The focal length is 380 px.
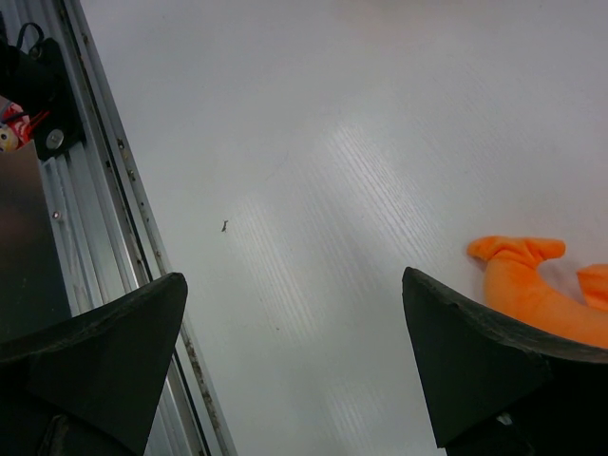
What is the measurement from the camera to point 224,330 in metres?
0.35

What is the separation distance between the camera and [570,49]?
1.021 ft

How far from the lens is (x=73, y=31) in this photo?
54.5 cm

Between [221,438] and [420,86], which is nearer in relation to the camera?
[221,438]

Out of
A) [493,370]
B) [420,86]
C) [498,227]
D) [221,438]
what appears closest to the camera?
[493,370]

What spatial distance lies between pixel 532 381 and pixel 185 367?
0.34 m

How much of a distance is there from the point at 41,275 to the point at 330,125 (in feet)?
1.23

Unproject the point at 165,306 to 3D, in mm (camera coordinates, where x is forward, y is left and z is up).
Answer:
(128, 48, -26)

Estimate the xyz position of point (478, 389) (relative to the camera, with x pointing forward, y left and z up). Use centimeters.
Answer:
(8.3, -3.8, -3.6)

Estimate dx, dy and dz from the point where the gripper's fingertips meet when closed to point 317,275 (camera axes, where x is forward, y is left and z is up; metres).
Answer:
(0.182, -0.016, -0.020)

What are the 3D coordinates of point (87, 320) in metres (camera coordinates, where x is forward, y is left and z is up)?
(0.094, 0.055, -0.023)

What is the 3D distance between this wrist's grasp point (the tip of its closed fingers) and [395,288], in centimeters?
17.8

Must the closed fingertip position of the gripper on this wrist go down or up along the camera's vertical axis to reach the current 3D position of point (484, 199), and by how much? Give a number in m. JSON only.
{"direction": "up", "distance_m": 0.044}

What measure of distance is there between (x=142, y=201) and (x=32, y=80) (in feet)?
0.75

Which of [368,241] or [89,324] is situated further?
[368,241]

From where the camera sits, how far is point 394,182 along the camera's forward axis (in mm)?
330

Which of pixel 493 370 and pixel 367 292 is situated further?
pixel 367 292

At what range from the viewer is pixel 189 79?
1.455 feet

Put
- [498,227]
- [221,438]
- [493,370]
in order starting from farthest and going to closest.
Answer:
[221,438] > [498,227] > [493,370]

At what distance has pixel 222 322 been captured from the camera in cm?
34.8

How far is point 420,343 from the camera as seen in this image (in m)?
0.12

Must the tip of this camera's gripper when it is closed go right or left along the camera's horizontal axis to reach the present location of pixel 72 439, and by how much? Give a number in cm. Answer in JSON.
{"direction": "left", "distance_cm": 4.4}

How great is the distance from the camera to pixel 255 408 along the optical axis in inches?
12.53

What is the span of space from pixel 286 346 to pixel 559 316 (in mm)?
202

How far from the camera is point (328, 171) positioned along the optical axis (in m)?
0.35

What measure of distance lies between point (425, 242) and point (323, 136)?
0.465 ft

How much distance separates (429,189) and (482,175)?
0.140 feet
